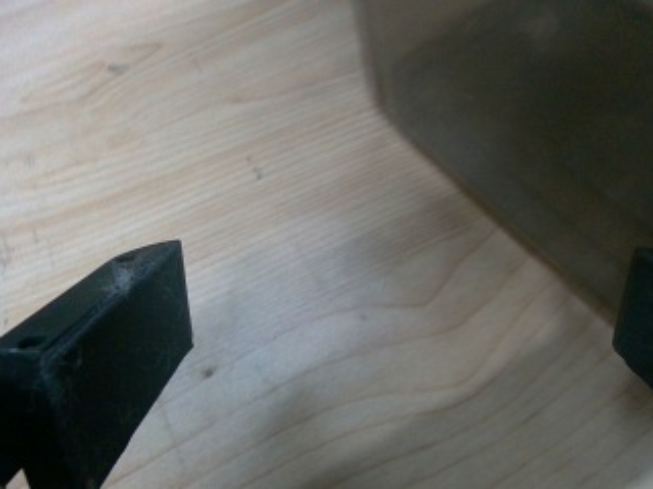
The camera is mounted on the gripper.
pixel (213, 404) vs pixel (298, 143) nearer ... pixel (213, 404)
camera proximity pixel (388, 186) vs pixel (360, 333) ... pixel (360, 333)
d(pixel (298, 143), pixel (360, 333)) ... 76 millimetres
pixel (592, 426) camera distance ... 111 millimetres
camera-to-pixel (235, 168) distance ... 165 millimetres
viewer distance to pixel (411, 308) ... 132 millimetres
